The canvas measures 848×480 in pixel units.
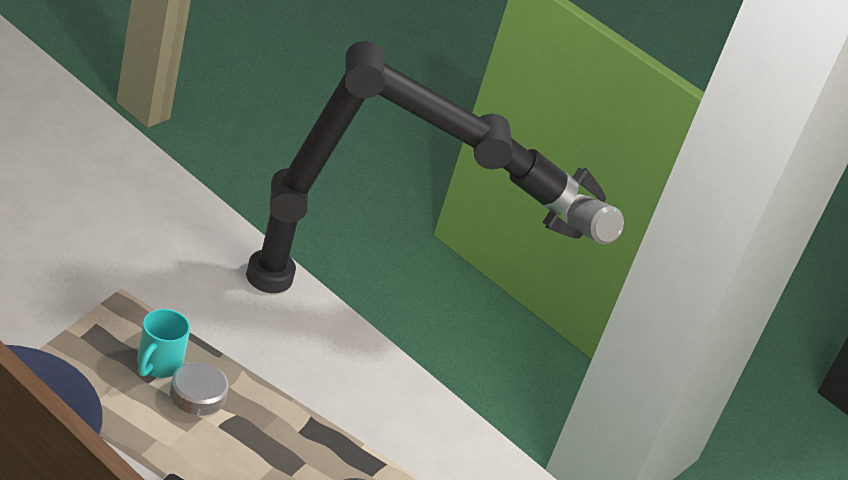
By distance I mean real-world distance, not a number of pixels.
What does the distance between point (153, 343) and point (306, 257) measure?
5.563 ft

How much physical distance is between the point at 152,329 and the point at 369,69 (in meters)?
0.520

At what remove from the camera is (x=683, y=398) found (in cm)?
354.5

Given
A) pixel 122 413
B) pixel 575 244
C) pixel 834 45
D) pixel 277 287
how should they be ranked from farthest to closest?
pixel 575 244, pixel 834 45, pixel 277 287, pixel 122 413

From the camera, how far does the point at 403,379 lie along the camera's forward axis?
2.680m

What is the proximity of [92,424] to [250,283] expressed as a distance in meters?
0.427

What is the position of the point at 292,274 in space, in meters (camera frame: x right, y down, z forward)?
(-0.215, 0.056, 2.756)

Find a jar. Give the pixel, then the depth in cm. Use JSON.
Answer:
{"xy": [594, 219], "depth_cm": 266.6}

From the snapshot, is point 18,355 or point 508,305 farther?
point 508,305

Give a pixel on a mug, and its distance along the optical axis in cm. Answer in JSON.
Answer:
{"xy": [162, 343], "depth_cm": 251.0}

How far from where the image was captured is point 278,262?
8.964 feet

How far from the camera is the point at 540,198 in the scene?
2645 millimetres

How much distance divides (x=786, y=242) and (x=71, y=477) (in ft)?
6.601

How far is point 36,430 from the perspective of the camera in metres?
1.770

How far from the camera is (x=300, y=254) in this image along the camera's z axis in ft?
13.792

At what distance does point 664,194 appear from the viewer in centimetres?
331.5

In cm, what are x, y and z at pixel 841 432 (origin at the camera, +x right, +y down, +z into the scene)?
(103.4, 47.7, 417.9)

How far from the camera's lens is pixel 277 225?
2.684 m

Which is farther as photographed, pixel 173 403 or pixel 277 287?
pixel 277 287
